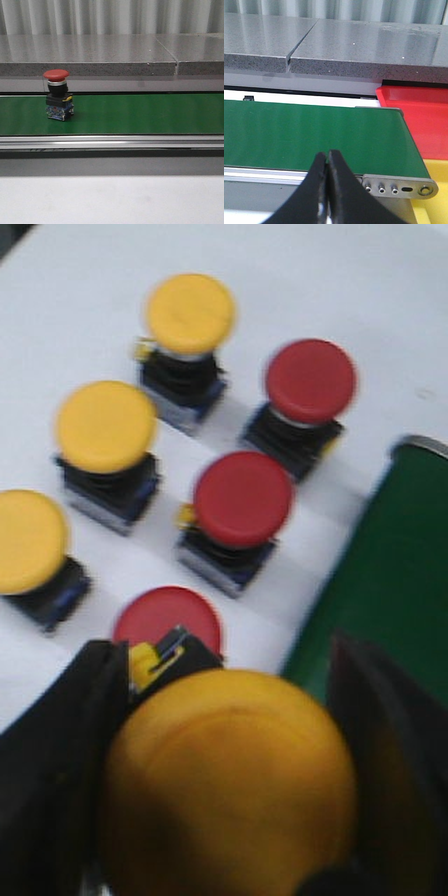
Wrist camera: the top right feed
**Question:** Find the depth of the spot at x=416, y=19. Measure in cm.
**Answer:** Roughly 105.4 centimeters.

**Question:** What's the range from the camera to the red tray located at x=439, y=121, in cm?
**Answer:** Roughly 49.2 centimeters.

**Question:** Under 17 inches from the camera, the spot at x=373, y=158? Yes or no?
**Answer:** Yes

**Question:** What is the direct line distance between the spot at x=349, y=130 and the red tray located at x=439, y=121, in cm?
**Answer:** Just about 25.8 centimeters.

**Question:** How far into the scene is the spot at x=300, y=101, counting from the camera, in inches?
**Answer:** Roughly 21.0 inches.

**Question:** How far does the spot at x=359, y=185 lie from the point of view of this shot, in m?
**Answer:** 0.082 meters, roughly.

